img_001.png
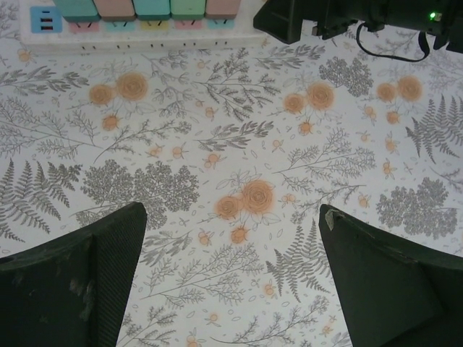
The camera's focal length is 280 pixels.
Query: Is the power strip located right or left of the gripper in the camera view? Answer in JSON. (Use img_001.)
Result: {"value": "left"}
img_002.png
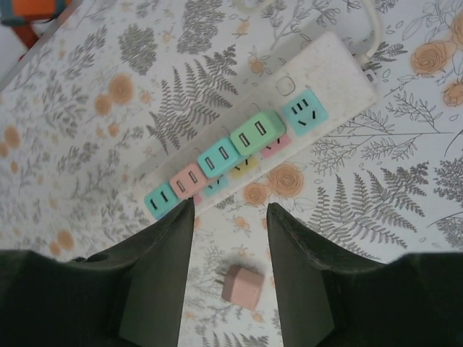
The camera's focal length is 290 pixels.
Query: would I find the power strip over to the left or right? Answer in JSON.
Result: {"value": "right"}
